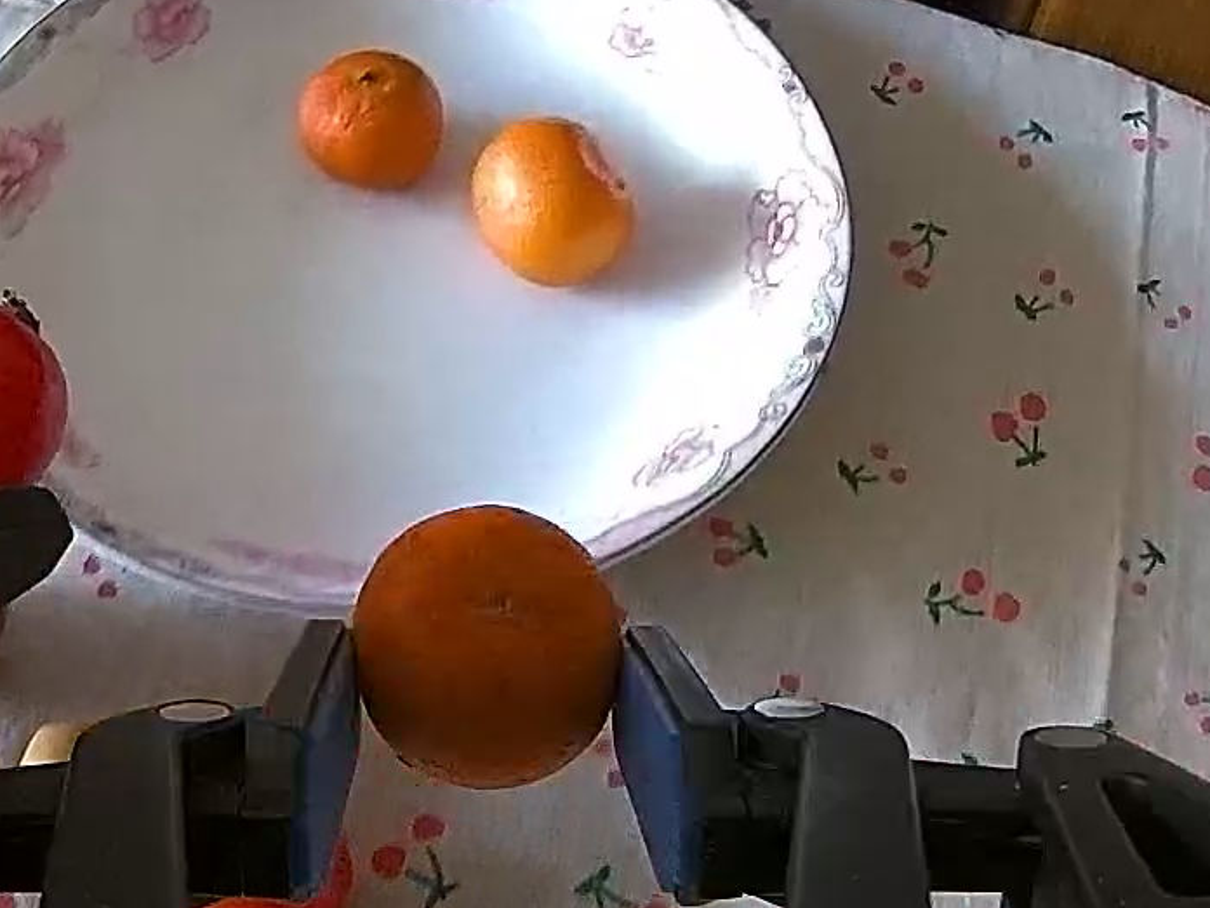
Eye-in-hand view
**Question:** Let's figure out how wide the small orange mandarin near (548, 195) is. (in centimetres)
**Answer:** Approx. 3cm.

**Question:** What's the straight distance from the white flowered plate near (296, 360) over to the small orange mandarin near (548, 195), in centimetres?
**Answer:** Approx. 6cm.

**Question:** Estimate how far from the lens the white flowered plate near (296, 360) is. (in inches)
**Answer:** Approx. 10in.

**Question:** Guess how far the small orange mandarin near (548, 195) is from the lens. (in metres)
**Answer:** Approx. 0.25m.

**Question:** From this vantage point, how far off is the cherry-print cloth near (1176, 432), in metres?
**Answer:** Approx. 0.25m.

